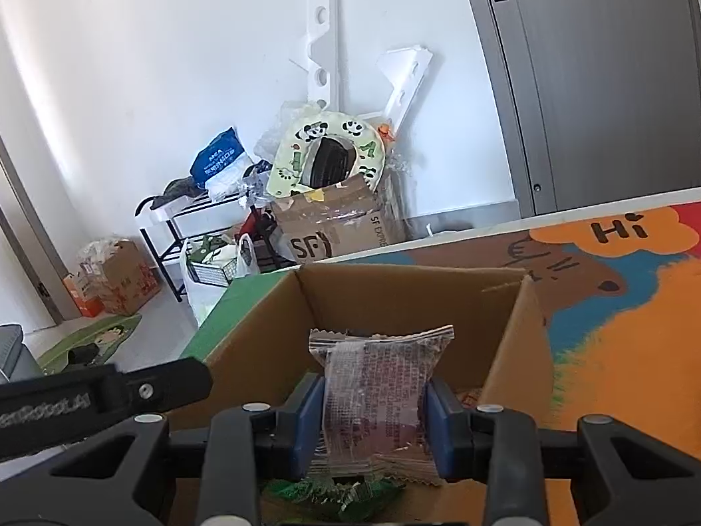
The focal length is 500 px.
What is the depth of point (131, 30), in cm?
180.1
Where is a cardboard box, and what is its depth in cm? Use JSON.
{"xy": [338, 221], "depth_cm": 175.1}
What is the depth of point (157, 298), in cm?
236.5
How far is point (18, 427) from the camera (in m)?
0.098
